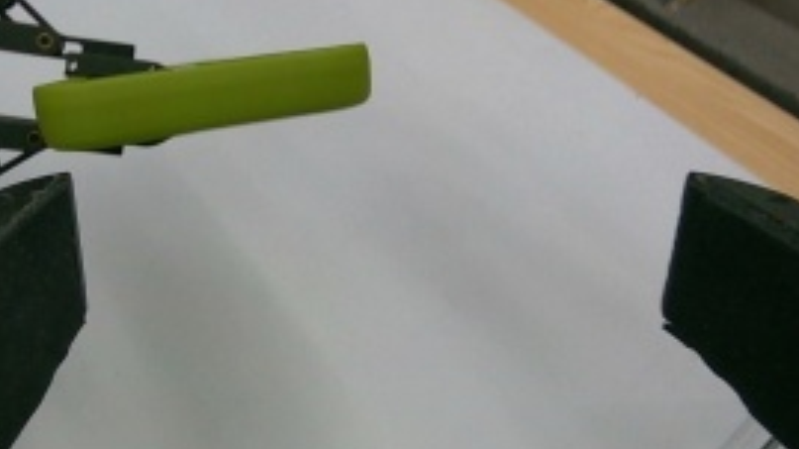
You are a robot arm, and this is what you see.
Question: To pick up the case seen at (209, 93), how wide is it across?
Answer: around 14 mm

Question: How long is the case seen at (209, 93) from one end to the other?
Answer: around 70 mm

